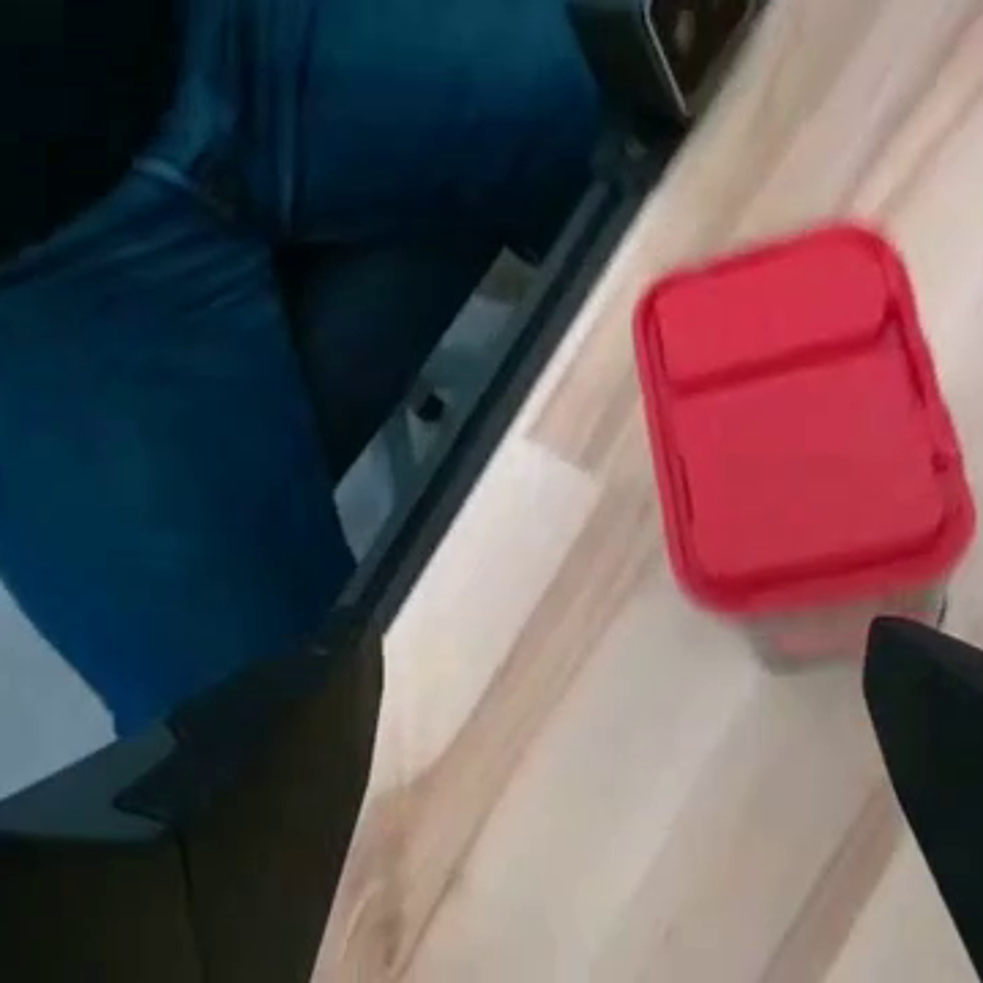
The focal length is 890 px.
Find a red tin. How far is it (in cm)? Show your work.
Position in the image: (804, 440)
Edges: (658, 495), (949, 411)
Span in the image = √((949 - 658)² + (495 - 411)²) = 303 px
Actual span ≈ 4.7 cm
Distance from the camera = focal length · actual span / span in the image = 890 · 4.7 / 303 = 13.8 cm
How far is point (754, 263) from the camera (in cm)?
15.5
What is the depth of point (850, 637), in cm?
17.7
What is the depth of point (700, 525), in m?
0.145
